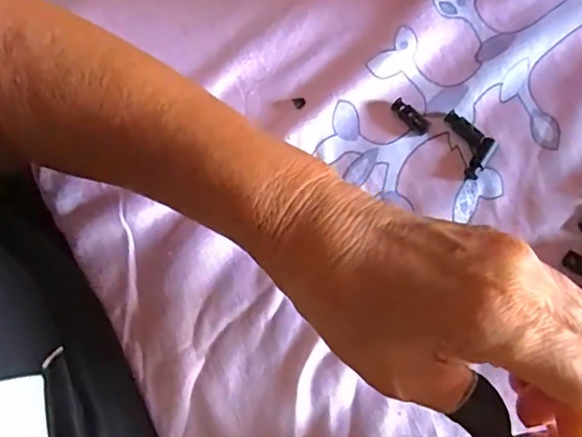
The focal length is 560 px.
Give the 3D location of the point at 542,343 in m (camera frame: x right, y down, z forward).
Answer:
(0.082, 0.041, 0.175)

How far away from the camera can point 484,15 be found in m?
0.323

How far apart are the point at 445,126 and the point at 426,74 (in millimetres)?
33

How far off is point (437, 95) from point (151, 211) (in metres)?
0.175

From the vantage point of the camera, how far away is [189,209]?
0.253 metres

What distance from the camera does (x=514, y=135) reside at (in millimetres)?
309

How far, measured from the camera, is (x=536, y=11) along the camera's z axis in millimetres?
321

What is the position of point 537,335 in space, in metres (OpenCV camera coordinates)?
(0.080, 0.038, 0.176)

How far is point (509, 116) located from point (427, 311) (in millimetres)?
174

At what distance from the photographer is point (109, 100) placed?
24.0 centimetres

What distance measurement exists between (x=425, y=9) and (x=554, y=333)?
0.218 m

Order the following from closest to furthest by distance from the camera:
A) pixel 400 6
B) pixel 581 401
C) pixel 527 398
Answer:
pixel 581 401, pixel 527 398, pixel 400 6

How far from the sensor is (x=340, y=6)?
332 mm

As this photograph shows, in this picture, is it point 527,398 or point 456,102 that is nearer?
point 527,398

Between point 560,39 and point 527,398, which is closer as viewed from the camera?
point 527,398

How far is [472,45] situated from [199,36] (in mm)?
162

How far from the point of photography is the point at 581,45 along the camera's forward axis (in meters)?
0.314

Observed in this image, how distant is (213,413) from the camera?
0.291m

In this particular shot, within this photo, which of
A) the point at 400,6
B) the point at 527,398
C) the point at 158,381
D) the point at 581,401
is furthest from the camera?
the point at 400,6

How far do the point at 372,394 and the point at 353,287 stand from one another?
0.113 m

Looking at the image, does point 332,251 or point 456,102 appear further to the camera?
point 456,102

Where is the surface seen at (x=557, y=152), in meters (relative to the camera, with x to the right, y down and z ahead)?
(0.150, -0.037, 0.304)

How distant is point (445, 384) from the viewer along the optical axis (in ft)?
0.685
